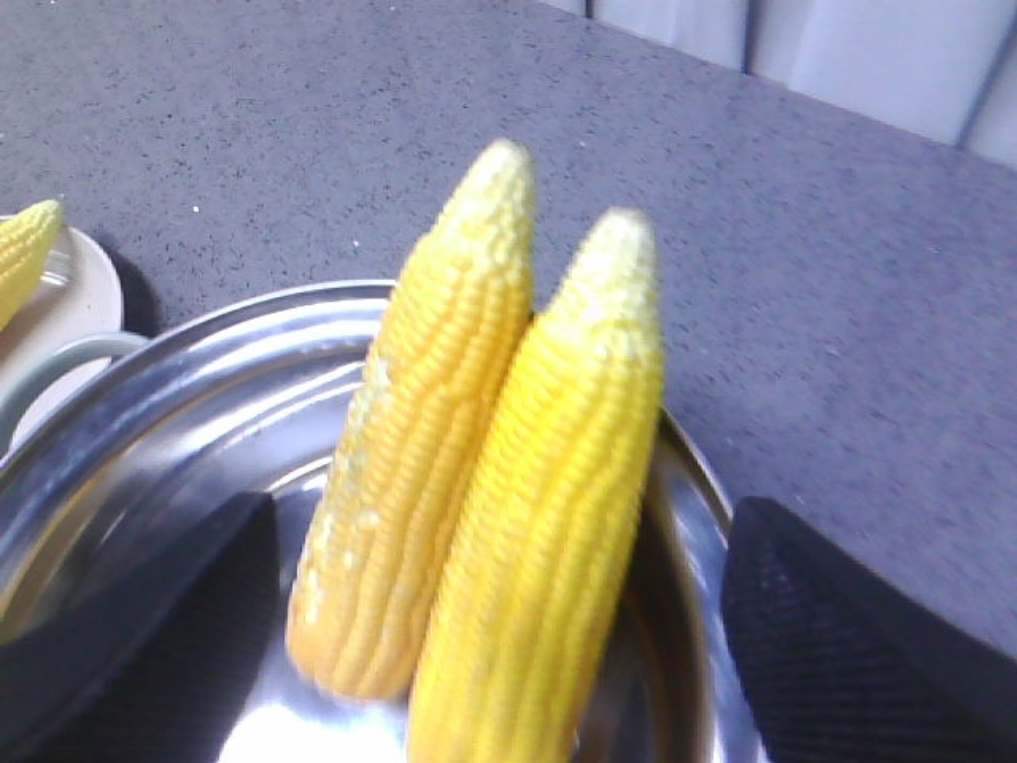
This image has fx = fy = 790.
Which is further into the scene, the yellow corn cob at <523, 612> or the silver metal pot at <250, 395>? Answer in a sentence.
The silver metal pot is farther.
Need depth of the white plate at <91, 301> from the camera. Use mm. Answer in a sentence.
It's roughly 450 millimetres from the lens.
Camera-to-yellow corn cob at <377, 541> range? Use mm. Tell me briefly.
Estimated at 211 millimetres.
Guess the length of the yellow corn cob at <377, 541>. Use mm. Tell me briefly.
Somewhere around 163 millimetres.
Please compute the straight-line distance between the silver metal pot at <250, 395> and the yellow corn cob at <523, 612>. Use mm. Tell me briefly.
approx 138 millimetres
